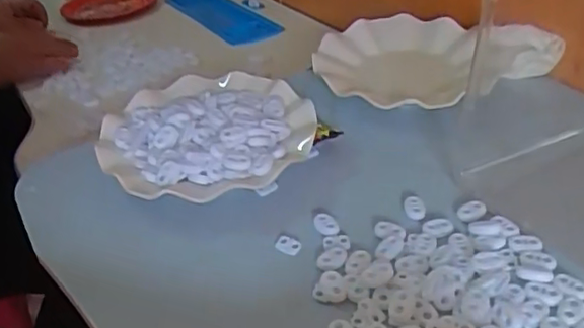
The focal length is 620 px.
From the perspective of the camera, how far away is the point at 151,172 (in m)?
0.489

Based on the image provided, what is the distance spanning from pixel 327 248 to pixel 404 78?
306mm

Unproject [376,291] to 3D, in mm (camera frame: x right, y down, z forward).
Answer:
(54, 81, 393)

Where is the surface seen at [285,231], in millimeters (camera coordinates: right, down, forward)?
(-5, 49, 450)

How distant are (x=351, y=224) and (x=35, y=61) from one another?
66.7cm

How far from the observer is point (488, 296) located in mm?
378

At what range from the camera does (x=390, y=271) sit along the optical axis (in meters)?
0.405

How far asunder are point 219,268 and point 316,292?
7.3 centimetres

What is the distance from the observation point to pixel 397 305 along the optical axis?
378mm

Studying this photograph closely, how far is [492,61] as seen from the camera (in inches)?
24.38

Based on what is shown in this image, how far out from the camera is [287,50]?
1.151 m

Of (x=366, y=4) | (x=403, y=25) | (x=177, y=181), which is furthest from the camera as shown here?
(x=366, y=4)

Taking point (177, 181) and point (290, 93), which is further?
point (290, 93)

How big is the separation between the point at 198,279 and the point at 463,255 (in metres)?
0.179

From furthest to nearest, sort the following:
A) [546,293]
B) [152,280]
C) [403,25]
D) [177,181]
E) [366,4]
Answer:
[366,4] → [403,25] → [177,181] → [152,280] → [546,293]

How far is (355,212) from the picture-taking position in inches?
18.53

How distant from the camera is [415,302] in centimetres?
37.9

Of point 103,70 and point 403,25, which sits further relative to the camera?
point 103,70

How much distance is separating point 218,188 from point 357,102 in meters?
0.169

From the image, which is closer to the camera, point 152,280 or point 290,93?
point 152,280

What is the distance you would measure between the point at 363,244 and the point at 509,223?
0.102 meters

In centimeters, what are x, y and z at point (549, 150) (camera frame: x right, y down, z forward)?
(20.4, -1.1, 49.4)

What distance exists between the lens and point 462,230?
436 mm
